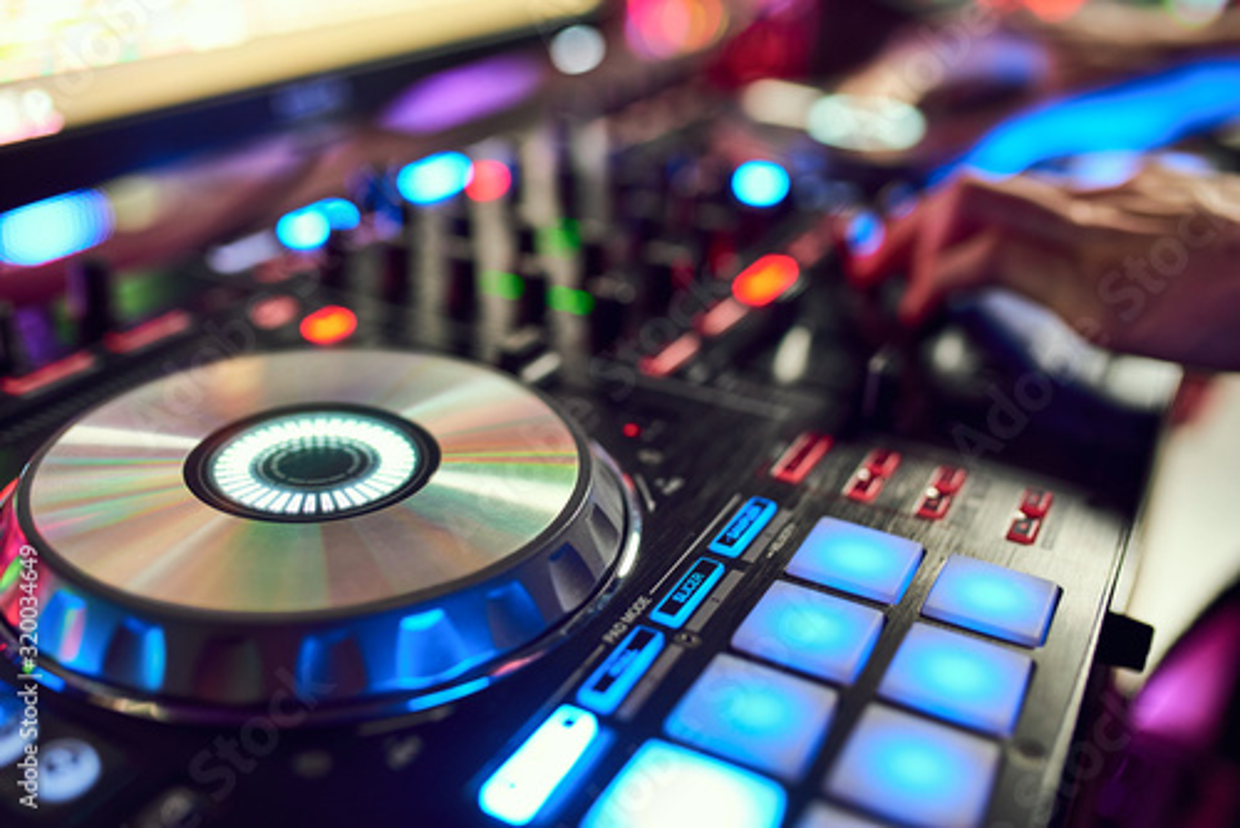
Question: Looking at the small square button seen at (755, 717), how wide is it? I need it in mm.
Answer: 22 mm

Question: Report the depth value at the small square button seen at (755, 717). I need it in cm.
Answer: 31.0 cm

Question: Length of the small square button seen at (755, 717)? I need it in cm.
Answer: 3.2 cm

